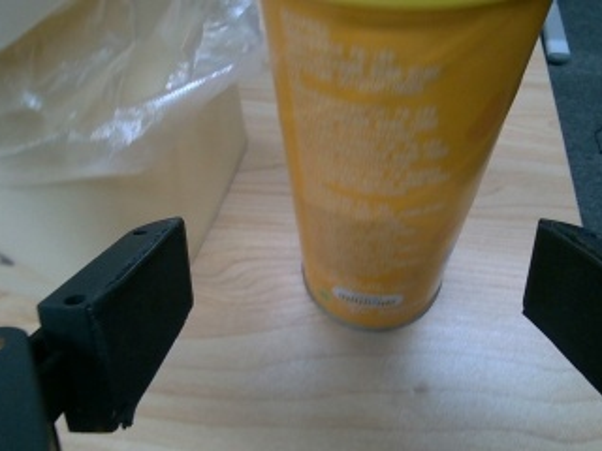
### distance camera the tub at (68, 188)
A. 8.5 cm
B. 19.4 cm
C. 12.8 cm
C

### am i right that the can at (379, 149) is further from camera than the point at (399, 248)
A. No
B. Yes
A

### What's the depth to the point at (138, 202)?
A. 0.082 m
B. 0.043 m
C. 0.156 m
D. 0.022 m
C

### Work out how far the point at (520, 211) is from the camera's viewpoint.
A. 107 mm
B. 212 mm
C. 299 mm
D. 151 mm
B

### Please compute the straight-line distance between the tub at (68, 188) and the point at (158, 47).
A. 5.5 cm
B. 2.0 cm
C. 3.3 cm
A

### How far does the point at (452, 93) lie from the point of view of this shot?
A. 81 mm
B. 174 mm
A

